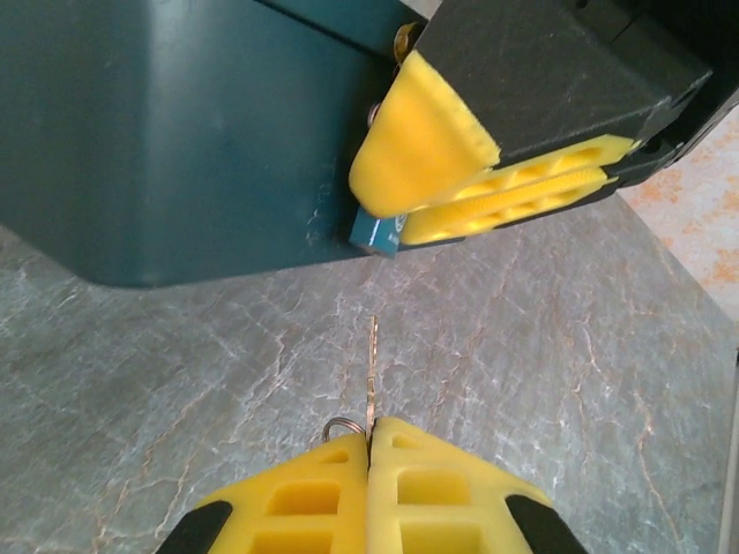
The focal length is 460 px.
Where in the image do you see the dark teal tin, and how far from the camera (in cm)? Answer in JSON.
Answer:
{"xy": [174, 128], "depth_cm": 7.7}

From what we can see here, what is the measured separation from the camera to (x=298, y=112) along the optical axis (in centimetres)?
10.0

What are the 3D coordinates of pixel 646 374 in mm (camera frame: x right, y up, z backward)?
(247, -84, -394)

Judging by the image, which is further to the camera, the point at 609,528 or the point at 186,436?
the point at 609,528

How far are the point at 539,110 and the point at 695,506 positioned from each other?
37.2 centimetres

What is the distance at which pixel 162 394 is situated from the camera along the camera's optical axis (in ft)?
0.608

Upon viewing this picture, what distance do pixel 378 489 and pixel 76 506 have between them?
140 millimetres

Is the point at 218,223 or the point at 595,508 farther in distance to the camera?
the point at 595,508

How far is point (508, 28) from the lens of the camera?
10.1 cm

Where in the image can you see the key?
(372,364)

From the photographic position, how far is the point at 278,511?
7.1cm

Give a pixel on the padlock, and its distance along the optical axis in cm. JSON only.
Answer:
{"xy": [372, 229], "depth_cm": 12.1}

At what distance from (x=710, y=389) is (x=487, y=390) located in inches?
12.30

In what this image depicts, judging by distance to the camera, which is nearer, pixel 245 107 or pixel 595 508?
pixel 245 107

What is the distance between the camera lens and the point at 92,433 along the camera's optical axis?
0.544ft

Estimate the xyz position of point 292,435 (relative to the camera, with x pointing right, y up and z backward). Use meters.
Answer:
(-0.032, -0.071, -0.205)

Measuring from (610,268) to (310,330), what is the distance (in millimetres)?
369

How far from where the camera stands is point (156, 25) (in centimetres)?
6.7

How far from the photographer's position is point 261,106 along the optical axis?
9.1 centimetres

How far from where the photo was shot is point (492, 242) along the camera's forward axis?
37.8 centimetres
